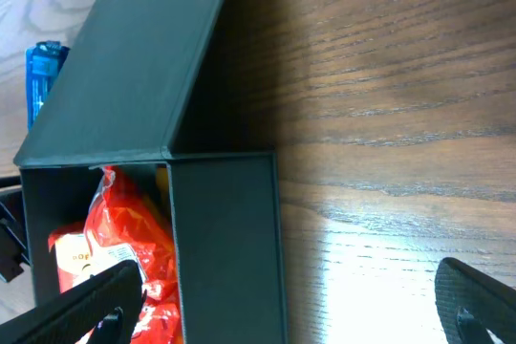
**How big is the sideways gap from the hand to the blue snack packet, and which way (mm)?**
Close to 244 mm left.

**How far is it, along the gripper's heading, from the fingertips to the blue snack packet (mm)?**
Close to 258 mm.

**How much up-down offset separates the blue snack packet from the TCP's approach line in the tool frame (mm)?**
48 mm up relative to the gripper axis.

